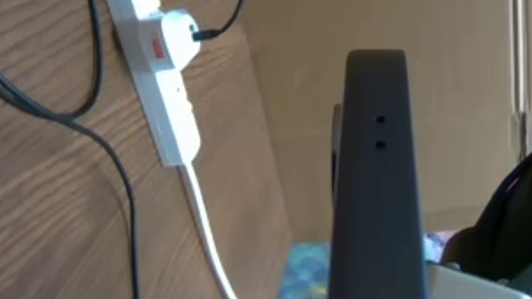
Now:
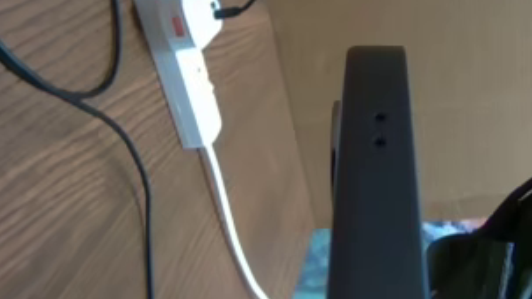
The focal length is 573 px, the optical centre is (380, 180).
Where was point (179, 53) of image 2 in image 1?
[159, 74]
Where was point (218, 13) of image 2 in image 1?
[196, 35]
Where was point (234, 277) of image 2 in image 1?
[214, 291]
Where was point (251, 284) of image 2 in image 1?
[231, 298]
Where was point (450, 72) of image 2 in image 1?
[423, 89]
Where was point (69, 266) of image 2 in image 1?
[53, 282]
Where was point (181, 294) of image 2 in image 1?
out of view
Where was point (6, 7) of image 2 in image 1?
out of view
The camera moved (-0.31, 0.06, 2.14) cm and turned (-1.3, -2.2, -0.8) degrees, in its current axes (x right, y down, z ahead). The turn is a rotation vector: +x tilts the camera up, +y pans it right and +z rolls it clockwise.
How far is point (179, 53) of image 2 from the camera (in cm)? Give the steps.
Same point in image 1: (159, 74)
Lens distortion: small
Without the rotation = (159, 74) rotated by (1.3, 2.2, 0.8) degrees = (185, 59)
Shift in x = 185 - 179 = 6 px, too small to triangulate
Depth by eye ≈ 52.8 cm
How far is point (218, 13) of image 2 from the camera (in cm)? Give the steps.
Same point in image 1: (196, 35)
Lens distortion: small
Without the rotation = (196, 35) rotated by (1.3, 2.2, 0.8) degrees = (221, 20)
Shift in y = 20 - 13 = 7 px, too small to triangulate
Depth by eye ≈ 52.7 cm
